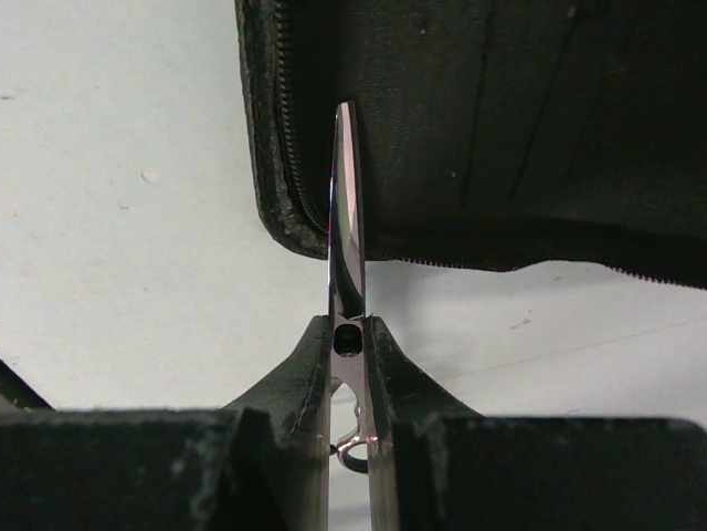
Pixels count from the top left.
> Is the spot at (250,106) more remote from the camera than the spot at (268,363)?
No.
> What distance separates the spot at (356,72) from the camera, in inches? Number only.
4.1
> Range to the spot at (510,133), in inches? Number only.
4.7
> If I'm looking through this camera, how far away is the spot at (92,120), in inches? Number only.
4.1
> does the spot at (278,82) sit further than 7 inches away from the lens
No.
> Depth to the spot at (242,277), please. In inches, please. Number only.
5.8
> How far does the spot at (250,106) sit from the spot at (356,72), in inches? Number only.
1.0
